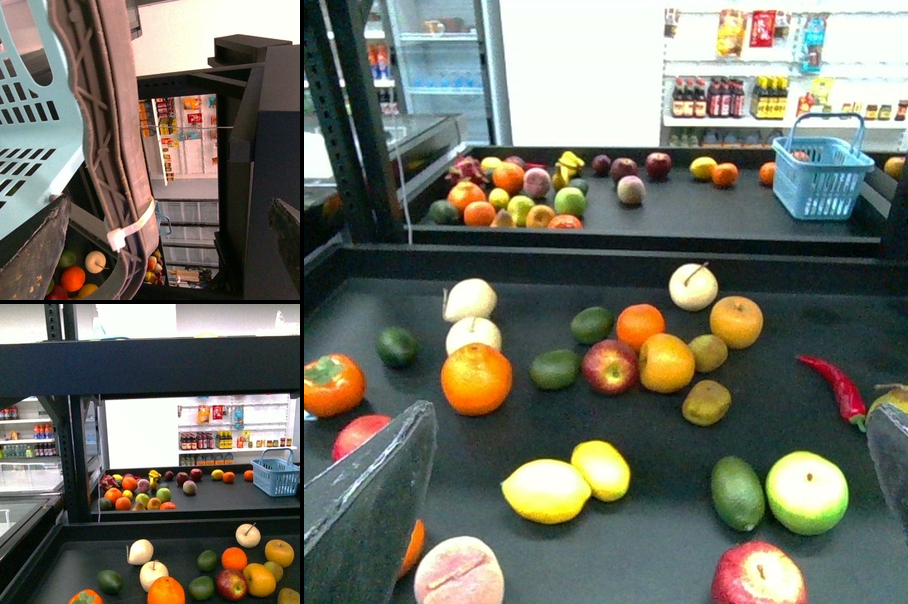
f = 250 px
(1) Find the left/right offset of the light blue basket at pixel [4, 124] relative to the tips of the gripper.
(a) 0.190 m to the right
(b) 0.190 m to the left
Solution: b
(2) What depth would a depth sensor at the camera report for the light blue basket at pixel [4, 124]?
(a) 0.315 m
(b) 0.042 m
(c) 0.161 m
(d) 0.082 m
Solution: a
